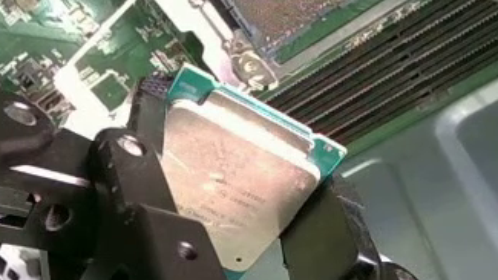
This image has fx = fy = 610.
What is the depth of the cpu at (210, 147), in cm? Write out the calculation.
True span ≈ 4.2 cm
Opposite edges: (165, 110), (292, 217)
Apparent span = sqrt((292 - 165)^2 + (217 - 110)^2) = 166 px
Depth = focal length * true span / apparent span = 610 * 4.2 / 166 = 15.4 cm
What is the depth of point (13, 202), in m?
0.108
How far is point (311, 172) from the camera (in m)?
0.146
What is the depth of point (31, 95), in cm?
26.3
